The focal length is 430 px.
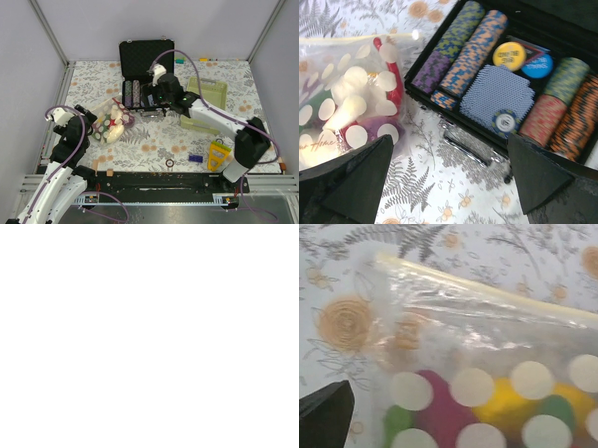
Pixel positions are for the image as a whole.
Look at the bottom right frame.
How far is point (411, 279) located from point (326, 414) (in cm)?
24.5

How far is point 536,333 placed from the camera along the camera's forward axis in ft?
1.038

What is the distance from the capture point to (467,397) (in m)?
0.283

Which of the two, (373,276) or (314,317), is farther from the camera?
(373,276)

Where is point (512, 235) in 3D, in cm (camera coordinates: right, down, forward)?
(6.2, -9.8, 41.2)

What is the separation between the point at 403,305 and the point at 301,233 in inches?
3.78

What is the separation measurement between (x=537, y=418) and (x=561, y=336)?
0.071 meters

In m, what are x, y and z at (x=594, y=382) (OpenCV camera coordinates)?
(0.100, 0.032, 0.284)

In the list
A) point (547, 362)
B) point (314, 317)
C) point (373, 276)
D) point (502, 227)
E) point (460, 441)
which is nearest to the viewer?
point (460, 441)

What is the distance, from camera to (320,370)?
0.315 metres

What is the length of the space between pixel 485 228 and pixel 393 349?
151mm

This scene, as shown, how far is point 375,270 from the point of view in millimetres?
353

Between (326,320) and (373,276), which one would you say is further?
(373,276)

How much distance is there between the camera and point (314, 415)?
11.8cm

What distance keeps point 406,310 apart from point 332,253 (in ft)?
0.241

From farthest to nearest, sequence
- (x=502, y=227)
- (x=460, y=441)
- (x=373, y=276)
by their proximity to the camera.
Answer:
(x=502, y=227) > (x=373, y=276) > (x=460, y=441)

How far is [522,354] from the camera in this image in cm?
30.8

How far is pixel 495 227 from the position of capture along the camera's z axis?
408 mm

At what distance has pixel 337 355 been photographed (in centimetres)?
32.3

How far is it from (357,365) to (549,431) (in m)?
0.150

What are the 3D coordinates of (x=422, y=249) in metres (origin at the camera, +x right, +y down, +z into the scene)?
(-0.022, -0.075, 0.374)

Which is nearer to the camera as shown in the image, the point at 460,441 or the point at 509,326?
the point at 460,441

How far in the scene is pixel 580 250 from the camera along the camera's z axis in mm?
437
